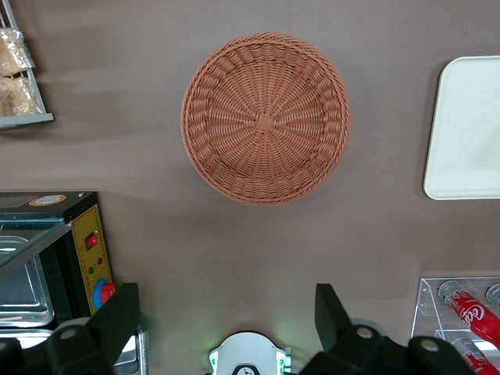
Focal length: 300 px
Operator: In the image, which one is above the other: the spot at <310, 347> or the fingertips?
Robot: the fingertips
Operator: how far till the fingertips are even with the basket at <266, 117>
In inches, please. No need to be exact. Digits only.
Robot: 17
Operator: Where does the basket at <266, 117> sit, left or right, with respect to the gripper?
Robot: right
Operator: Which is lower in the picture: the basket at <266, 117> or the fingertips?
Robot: the fingertips
